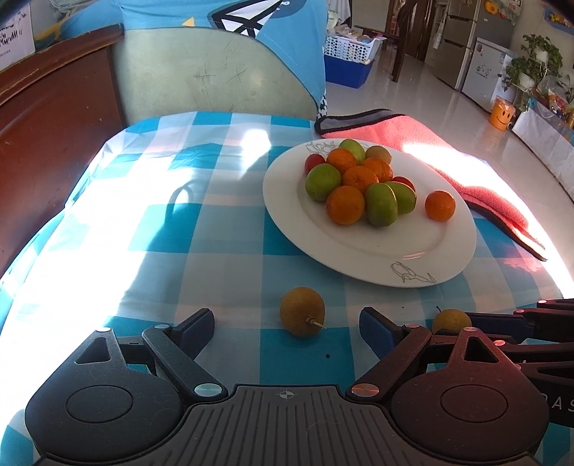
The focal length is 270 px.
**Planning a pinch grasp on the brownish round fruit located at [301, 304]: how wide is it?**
approximately 1 inch

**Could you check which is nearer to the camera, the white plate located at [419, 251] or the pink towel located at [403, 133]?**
the white plate

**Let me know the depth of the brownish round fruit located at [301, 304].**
approximately 6 inches

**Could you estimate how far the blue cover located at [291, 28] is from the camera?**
approximately 10 inches

